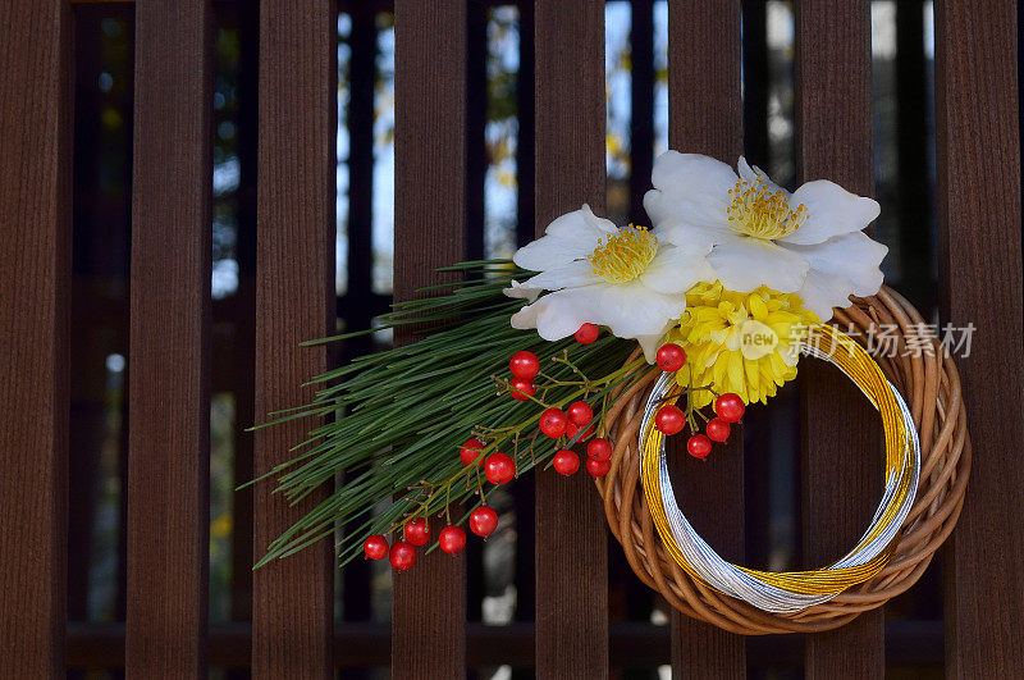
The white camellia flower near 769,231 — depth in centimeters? I'd say 32.6 cm.
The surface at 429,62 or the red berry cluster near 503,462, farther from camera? The surface at 429,62 lies farther out.
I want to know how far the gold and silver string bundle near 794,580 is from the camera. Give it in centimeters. 33.7 cm or so.
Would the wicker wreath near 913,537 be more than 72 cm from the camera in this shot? No
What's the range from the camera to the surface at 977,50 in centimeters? Its depth is about 37.0 cm.
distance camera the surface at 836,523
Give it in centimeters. It's about 36.5 cm away.
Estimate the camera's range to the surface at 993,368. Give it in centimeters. I'd estimate 36.4 cm.
